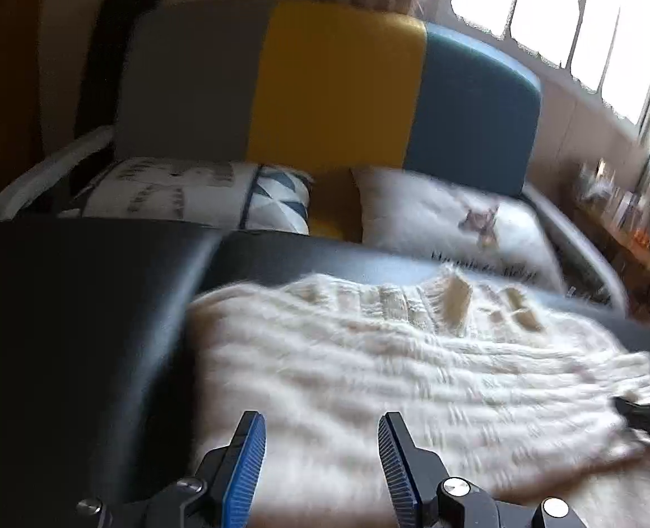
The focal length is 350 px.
**Question:** How far into the scene is the spot at (372, 97), counting from the camera?
**Answer:** 29.8in.

**Question:** how far away is the spot at (342, 355) from the camera in this shot
**Answer:** 7.9in.

**Question:** Estimate how far from the lens the spot at (56, 134) is.
**Answer:** 36.1in.

**Question:** Roughly how far is the spot at (273, 357) from the spot at (145, 329) in the actual scene?
**Answer:** 4.3in.

**Question:** Check whether the spot at (301, 132) lies at a greater depth than the spot at (145, 329). Yes or no?
**Answer:** Yes.

**Question:** From where this photo was taken, how far away is the spot at (273, 357)?
**Answer:** 7.4in.

